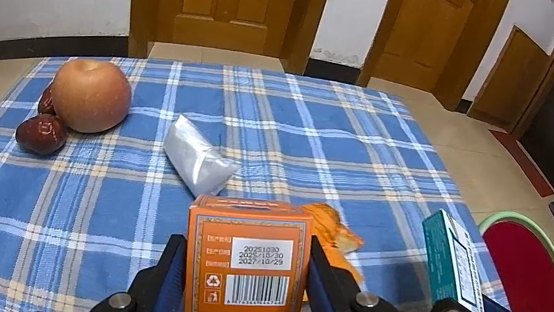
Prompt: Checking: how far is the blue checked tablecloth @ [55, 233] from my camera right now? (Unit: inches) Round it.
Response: About 7 in.

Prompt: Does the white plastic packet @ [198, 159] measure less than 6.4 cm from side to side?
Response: Yes.

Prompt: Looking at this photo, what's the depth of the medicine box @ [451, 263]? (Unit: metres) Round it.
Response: About 0.14 m.

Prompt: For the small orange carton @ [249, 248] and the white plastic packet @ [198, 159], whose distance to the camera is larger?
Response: The white plastic packet.

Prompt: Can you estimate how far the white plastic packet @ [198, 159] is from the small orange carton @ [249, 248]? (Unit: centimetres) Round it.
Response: About 13 cm.

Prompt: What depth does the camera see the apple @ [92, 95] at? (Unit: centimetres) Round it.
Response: About 22 cm.

